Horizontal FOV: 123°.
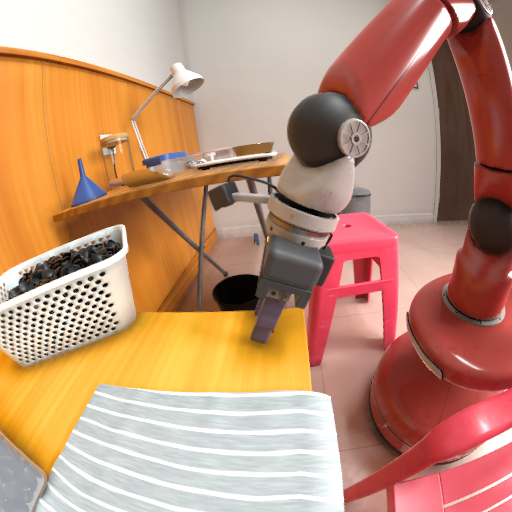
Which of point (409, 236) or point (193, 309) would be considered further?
point (409, 236)

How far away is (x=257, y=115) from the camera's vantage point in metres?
1.655

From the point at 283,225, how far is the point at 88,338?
1.120 ft

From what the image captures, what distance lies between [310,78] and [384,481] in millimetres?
2181

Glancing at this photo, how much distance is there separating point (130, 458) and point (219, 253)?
1.728 meters

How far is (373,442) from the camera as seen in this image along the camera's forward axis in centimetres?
48.1

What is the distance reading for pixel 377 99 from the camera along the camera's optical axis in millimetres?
144

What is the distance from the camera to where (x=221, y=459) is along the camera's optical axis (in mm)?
146

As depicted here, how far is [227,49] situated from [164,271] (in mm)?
1772

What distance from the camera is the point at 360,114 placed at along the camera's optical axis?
0.150 metres

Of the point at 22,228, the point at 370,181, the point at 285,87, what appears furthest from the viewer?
the point at 370,181

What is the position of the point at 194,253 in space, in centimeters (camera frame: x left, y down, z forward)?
(41.9, -1.7, 159.3)

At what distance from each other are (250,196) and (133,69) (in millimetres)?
1227

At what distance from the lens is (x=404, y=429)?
0.389 m

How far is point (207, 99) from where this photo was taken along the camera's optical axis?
5.302 ft

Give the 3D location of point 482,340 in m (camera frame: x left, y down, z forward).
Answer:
(-0.400, 0.149, 0.267)

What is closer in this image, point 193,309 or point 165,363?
point 165,363

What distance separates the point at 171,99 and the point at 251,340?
1585 mm

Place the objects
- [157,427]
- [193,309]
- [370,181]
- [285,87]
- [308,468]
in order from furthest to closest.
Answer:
1. [370,181]
2. [285,87]
3. [193,309]
4. [157,427]
5. [308,468]

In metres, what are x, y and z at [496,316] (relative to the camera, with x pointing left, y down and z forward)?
(-0.465, 0.117, 0.283)

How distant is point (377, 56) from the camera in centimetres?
13.0

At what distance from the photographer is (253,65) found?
4.803ft
